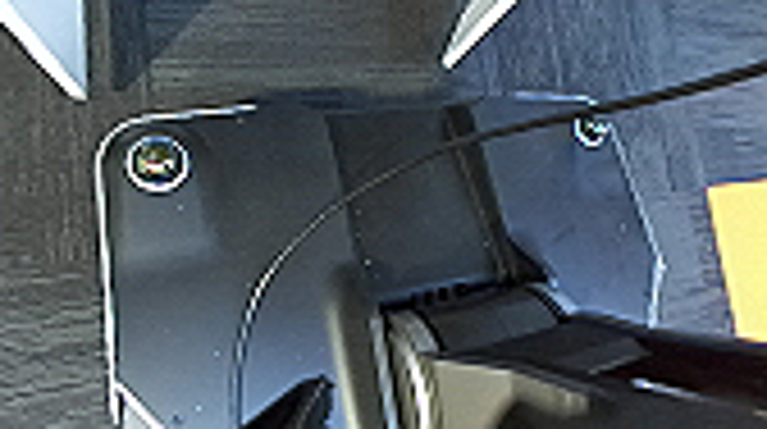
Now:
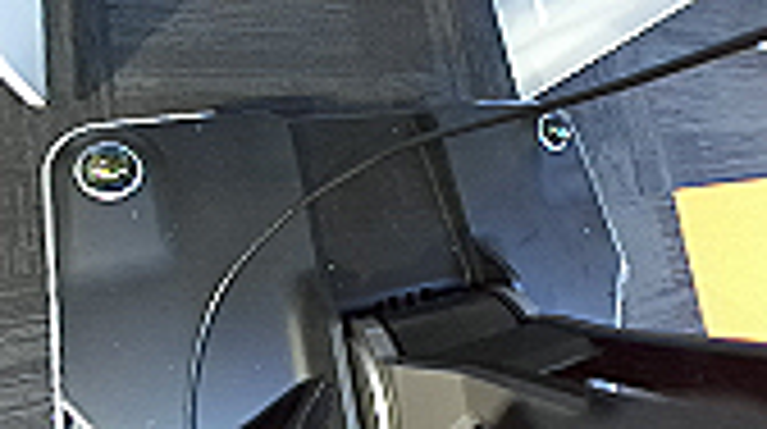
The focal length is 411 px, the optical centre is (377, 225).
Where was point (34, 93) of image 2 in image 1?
[75, 85]
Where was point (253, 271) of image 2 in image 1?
[294, 264]
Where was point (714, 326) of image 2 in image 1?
[745, 327]
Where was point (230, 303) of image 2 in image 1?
[273, 293]
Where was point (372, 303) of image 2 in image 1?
[407, 297]
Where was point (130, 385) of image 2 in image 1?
[179, 372]
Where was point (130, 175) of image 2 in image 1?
[176, 167]
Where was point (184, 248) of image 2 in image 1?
[229, 240]
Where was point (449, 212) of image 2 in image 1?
[484, 208]
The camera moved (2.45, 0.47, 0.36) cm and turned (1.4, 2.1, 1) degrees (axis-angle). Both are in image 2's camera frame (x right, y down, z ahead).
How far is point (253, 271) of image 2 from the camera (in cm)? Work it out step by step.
In image 1: (294, 264)
Lens distortion: small
Corrected for the turn = (294, 264) rotated by (-1.4, -2.1, -1) degrees = (279, 276)
Shift in x = 279 - 253 = 26 px
Pixels from centre = 279 - 377 = -98 px
Depth = (focal length · move right - pixels from centre · move ahead) / shift = (411 · 2.45 - (-98) · 0.36) / 26 = (1006.95 - (-35.28)) / 26 = 1042.23 / 26 = 40.1 cm
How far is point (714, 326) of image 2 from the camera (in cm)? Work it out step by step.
In image 1: (745, 327)
Lens distortion: small
Corrected for the turn = (745, 327) rotated by (-1.4, -2.1, -1) degrees = (723, 328)
Shift in x = 723 - 714 = 9 px, too small to triangulate
Estimated depth ≈ 101.1 cm
